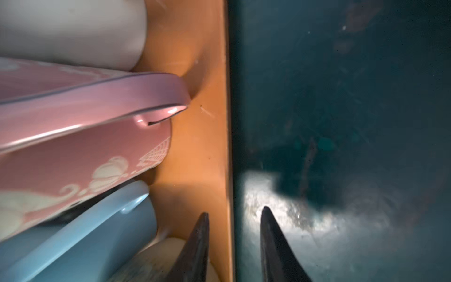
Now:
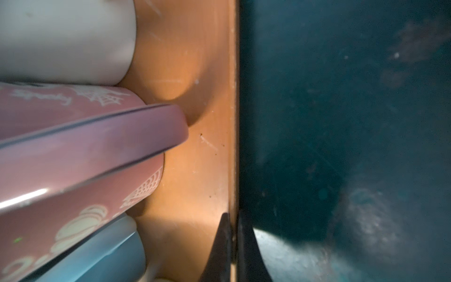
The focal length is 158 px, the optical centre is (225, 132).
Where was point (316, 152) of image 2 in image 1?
[290, 111]
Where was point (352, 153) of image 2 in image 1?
[317, 108]
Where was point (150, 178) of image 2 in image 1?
[160, 145]
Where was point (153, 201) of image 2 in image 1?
[163, 170]
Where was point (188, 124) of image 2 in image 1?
[190, 97]
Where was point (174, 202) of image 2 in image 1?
[180, 167]
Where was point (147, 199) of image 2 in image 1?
[157, 168]
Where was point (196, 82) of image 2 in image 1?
[196, 62]
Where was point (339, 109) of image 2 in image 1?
[306, 74]
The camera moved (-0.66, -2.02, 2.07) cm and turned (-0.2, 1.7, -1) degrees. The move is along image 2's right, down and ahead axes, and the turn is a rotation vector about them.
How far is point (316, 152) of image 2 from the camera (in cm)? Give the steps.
In image 1: (290, 111)
Lens distortion: small
Corrected for the turn = (290, 111) rotated by (0.2, -1.7, 1) degrees = (285, 112)
Parallax in y = 112 − 152 = -40 px
Pixels from centre = 112 − 132 = -20 px
Depth = (focal length × move down − pixels from centre × move ahead) / parallax = (158 × (-2.02) − (-20) × 2.07) / (-40) = (-319.16 − (-41.4)) / (-40) = -277.76 / (-40) = 6.9 cm
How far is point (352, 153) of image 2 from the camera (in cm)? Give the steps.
In image 1: (317, 108)
Lens distortion: small
Corrected for the turn = (317, 108) rotated by (0.2, -1.7, 1) degrees = (311, 109)
Parallax in y = 109 − 153 = -44 px
Pixels from centre = 109 − 132 = -23 px
Depth = (focal length × move down − pixels from centre × move ahead) / parallax = (158 × (-2.02) − (-23) × 2.07) / (-44) = (-319.16 − (-47.61)) / (-44) = -271.55 / (-44) = 6.2 cm
